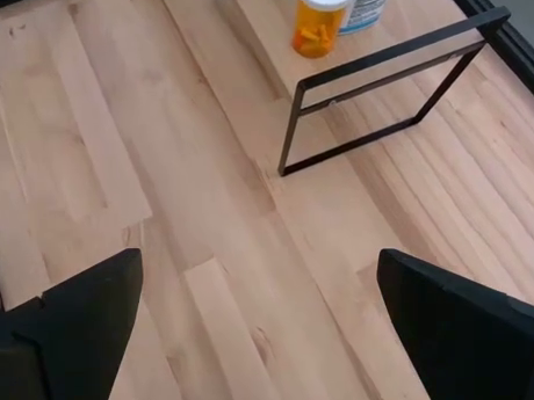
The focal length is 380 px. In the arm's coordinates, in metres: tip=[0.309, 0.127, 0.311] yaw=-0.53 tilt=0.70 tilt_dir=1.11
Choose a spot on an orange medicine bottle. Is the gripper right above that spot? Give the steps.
Orange medicine bottle: at (314, 37)
Where the gripper would land: (256, 314)
Gap right in the image: about 0.055 m
Gap up in the image: about 0.227 m
Image right, in the arm's axes = (cos(yaw), sin(yaw)) = (cos(-0.53), sin(-0.53)) = (0.863, -0.506)
Image up, in the arm's axes = (-sin(yaw), cos(yaw)) = (0.506, 0.863)
Move = gap right * image right + gap up * image up = 0.055 * (0.863, -0.506) + 0.227 * (0.506, 0.863) = (0.162, 0.168) m
Goal = tip + move = (0.309, 0.127) + (0.162, 0.168) = (0.471, 0.295) m
Length of the move = sqrt(0.162^2 + 0.168^2) = 0.233 m
Lined up (within 0.02 m)? 0.233 >= 0.02, so no
